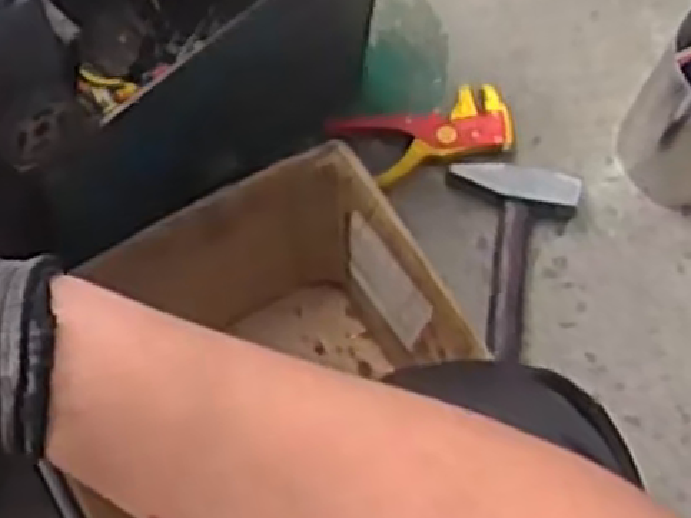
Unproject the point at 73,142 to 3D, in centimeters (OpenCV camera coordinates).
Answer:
(-18.3, -7.9, 76.1)

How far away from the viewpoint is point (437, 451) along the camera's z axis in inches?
13.88

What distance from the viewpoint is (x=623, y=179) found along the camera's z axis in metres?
1.080

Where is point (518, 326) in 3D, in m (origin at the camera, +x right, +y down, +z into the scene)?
(0.151, 0.060, 1.012)

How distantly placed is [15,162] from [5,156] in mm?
10

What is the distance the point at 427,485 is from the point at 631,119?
828mm

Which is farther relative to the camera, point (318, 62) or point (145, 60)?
point (318, 62)

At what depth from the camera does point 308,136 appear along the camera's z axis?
3.354 ft

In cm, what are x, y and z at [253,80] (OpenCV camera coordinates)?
(-6.9, -13.4, 85.7)

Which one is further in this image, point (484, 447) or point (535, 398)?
point (535, 398)

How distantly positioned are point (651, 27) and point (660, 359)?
1.098 feet

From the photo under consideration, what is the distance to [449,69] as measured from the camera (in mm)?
1107

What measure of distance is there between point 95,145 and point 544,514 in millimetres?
504

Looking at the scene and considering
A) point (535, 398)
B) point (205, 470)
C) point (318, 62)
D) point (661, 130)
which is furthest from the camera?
point (661, 130)

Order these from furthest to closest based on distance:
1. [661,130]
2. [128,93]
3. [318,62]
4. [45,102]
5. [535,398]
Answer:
1. [661,130]
2. [318,62]
3. [128,93]
4. [45,102]
5. [535,398]

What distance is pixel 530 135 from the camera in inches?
43.88

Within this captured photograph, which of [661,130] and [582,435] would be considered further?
[661,130]

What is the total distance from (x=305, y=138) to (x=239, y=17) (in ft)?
0.748

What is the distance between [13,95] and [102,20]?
0.467 ft

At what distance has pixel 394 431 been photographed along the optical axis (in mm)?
355

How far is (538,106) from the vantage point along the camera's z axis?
1.109 metres

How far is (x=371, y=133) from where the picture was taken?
106.8cm

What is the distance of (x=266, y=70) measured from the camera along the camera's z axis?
86.2 centimetres
